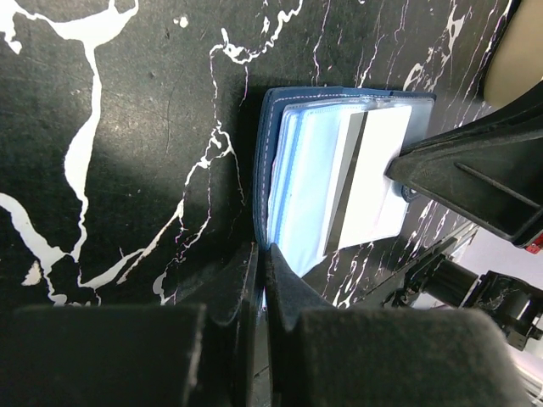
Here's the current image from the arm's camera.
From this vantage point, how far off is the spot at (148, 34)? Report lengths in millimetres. It's about 87 millimetres away.
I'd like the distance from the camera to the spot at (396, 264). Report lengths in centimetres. 38.1 centimetres.
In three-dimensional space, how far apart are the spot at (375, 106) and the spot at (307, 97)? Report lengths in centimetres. Roughly 4.8 centimetres in a straight line.
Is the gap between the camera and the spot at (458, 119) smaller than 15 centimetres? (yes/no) no
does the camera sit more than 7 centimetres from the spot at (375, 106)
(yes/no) yes
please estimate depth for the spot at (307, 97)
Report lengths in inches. Estimated at 5.2 inches.
